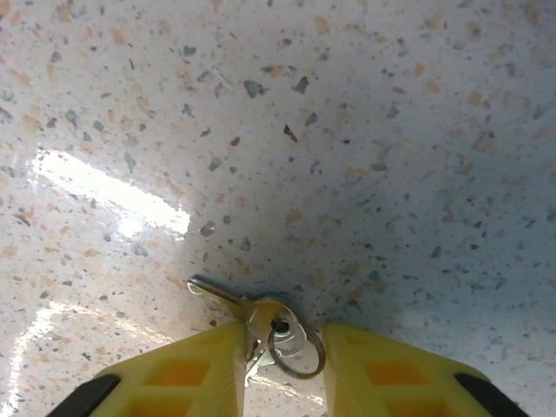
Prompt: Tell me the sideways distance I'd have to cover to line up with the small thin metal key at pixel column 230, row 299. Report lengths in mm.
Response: Left by 14 millimeters

